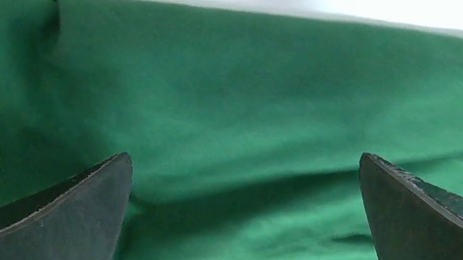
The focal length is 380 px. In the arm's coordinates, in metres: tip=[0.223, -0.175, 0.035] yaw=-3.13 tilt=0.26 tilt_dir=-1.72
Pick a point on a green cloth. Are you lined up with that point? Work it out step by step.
Green cloth: at (244, 115)
Spot straight below the gripper: (239, 150)
Error right in the picture ≈ 0.002 m
Error up in the picture ≈ 0.017 m
Picture right, in the arm's axes = (cos(yaw), sin(yaw)) = (cos(-3.13), sin(-3.13)) = (-1.000, -0.012)
Picture up, in the arm's axes = (-sin(yaw), cos(yaw)) = (0.012, -1.000)
Move = error right * picture right + error up * picture up = 0.002 * (-1.000, -0.012) + 0.017 * (0.012, -1.000) = (-0.002, -0.017) m
Goal = tip + move = (0.223, -0.175) + (-0.002, -0.017) = (0.221, -0.192) m
Length of the move = sqrt((-0.002)^2 + (-0.017)^2) = 0.017 m
Lined up (within 0.02 m)? 0.017 < 0.02, so yes
